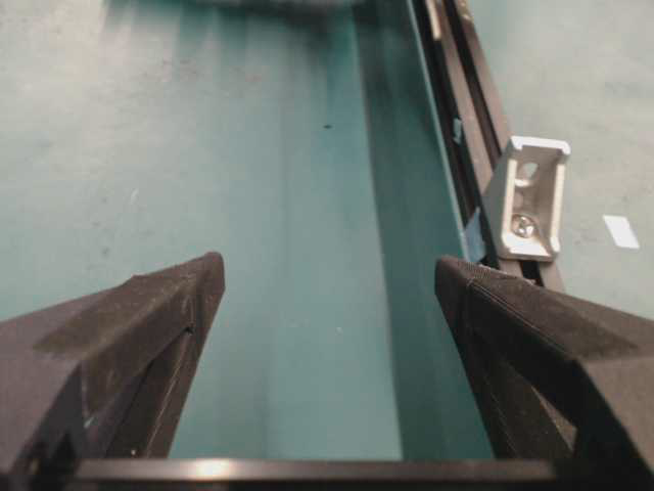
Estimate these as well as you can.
<question>Report the depth value at the block near <530, 199>.
(A) 0.636m (B) 0.220m (C) 1.082m (D) 0.374m</question>
<answer>(B)</answer>
<question>how far away is pixel <465, 345> from the camera in this shot
(A) 0.149m (B) 0.284m (C) 0.078m</question>
<answer>(A)</answer>
<question>Please report the distance between the lens and pixel <582, 434>.
(A) 0.097m (B) 0.172m (C) 0.302m</question>
<answer>(A)</answer>
<question>Tell me the distance between the camera and pixel <238, 260>.
(A) 0.370m (B) 0.239m</question>
<answer>(B)</answer>
<question>Where along the depth axis is pixel <546, 43>, counting from the camera?
(A) 0.777m (B) 0.381m</question>
<answer>(B)</answer>
<question>How far back is pixel <110, 192> relative to pixel <153, 429>, as seen by the camera?
(A) 0.058m (B) 0.027m (C) 0.127m (D) 0.279m</question>
<answer>(C)</answer>
